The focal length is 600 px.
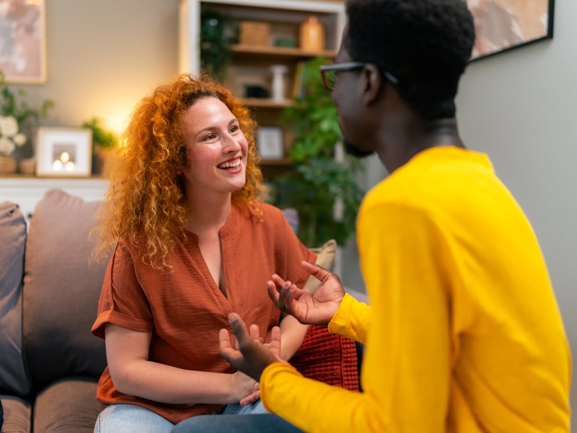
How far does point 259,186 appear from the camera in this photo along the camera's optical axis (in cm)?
173

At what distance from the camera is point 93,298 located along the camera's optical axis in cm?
172

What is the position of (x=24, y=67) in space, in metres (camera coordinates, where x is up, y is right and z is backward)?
(0.99, -1.76, -4.01)

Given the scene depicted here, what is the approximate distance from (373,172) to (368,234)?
337 cm

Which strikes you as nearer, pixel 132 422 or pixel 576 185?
pixel 132 422

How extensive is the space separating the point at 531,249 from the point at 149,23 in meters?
3.94

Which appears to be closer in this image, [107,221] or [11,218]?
[107,221]

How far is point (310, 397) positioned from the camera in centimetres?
80

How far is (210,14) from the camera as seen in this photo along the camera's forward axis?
3.73 meters

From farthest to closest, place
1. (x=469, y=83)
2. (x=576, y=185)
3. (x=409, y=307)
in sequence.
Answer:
(x=469, y=83) → (x=576, y=185) → (x=409, y=307)

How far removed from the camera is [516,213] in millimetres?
766

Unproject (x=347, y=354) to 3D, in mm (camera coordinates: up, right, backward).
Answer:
(-358, 152, -1549)

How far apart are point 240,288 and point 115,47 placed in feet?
10.6

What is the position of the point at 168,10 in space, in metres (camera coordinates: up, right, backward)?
(1.46, -0.85, -4.24)

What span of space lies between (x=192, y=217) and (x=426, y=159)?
85 centimetres

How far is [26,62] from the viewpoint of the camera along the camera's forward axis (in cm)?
401

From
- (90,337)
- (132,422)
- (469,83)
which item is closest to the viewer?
(132,422)

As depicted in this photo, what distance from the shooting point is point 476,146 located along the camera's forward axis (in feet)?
9.25

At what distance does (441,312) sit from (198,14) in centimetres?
335

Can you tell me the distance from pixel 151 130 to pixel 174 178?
0.13m

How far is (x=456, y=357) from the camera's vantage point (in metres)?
0.74

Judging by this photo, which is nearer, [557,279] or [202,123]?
[202,123]

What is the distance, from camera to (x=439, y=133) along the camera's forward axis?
81cm
